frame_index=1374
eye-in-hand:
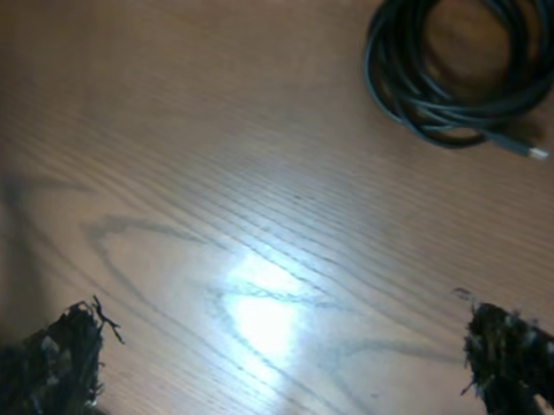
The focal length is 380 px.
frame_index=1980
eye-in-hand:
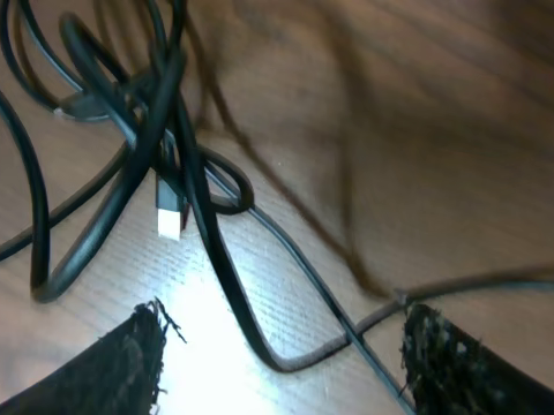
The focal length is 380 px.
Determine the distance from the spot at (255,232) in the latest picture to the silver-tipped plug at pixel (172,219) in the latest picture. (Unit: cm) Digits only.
4.3
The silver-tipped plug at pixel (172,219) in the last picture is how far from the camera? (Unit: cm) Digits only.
18.9
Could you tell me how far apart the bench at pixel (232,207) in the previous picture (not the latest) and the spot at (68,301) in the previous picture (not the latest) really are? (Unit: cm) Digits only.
17.5
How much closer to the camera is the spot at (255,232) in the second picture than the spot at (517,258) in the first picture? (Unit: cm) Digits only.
4.4
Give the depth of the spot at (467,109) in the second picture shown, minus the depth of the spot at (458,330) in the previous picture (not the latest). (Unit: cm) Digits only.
-7.8
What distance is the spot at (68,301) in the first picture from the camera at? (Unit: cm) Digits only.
31.9
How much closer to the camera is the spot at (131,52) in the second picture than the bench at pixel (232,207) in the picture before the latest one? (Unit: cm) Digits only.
8.3
